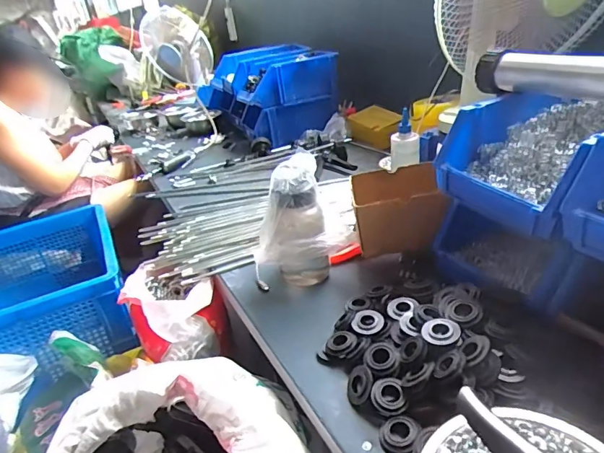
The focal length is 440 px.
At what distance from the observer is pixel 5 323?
0.97 meters

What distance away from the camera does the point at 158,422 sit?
0.74m

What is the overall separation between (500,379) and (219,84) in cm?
179.5

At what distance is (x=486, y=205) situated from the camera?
1.918 feet

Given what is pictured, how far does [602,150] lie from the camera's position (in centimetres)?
47.2

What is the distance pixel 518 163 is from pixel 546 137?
0.156 ft

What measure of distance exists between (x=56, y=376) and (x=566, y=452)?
1.06 metres

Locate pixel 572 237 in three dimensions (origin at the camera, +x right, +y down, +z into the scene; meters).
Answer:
(0.304, 0.013, 0.493)

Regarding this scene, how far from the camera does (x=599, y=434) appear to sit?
1.427ft

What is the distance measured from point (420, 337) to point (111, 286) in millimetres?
818

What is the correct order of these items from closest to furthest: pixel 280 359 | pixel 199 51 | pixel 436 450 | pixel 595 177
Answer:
pixel 436 450 → pixel 595 177 → pixel 280 359 → pixel 199 51

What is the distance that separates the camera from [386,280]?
79.8cm

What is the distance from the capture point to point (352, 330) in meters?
0.65

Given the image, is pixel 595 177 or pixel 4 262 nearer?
pixel 595 177

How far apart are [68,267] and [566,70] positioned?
5.242ft

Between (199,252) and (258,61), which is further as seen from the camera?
(258,61)

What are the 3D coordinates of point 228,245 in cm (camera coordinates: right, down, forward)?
(-16.3, 4.3, 97.7)

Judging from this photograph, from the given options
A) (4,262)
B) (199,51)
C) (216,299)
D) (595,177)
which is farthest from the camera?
(199,51)

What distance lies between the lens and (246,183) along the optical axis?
143.2 centimetres

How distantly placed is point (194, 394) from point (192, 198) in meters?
0.87

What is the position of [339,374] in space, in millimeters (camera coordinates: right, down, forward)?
(52, 204, 606)

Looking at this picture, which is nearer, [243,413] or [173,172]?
[243,413]

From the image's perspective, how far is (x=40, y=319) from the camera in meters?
1.02
